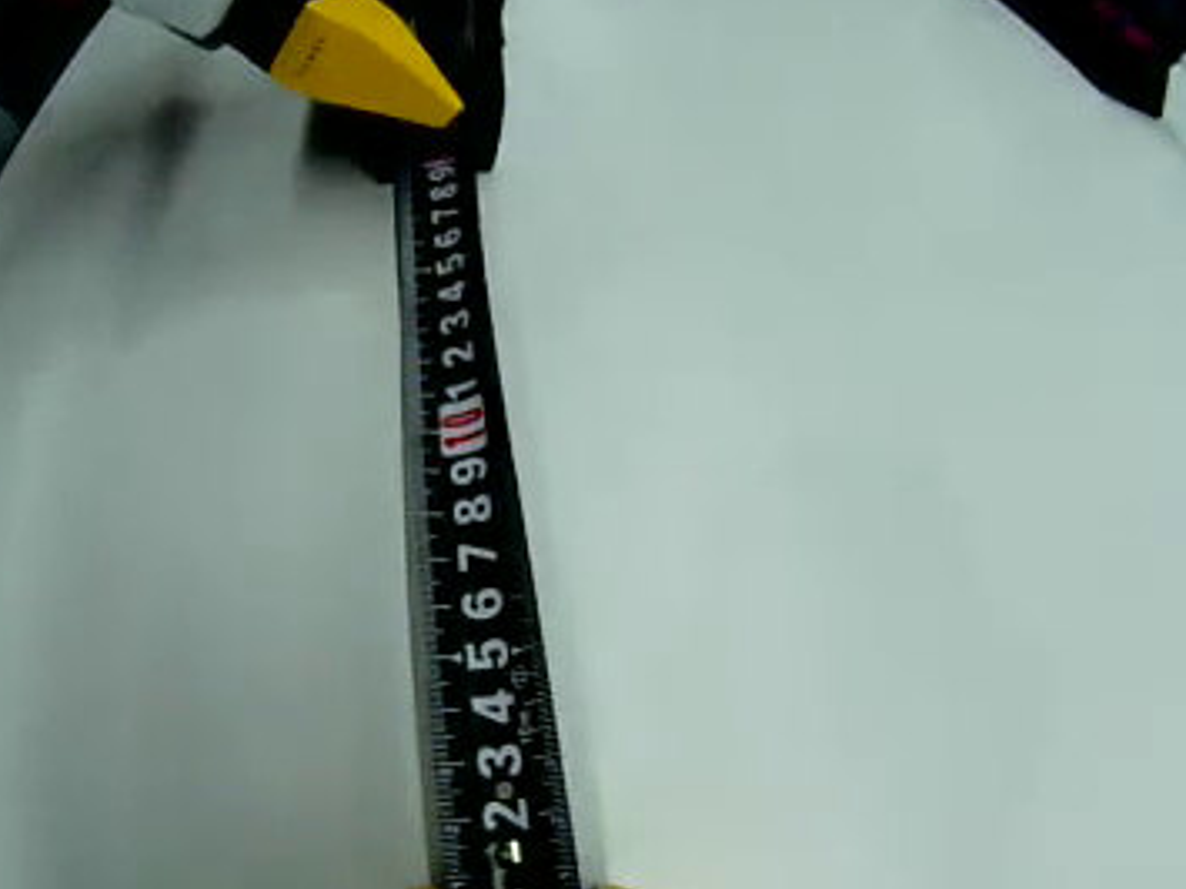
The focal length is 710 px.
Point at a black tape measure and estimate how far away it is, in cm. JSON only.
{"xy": [492, 756], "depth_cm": 11.4}
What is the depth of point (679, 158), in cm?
19.2
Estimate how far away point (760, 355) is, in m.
0.165
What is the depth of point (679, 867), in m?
0.125
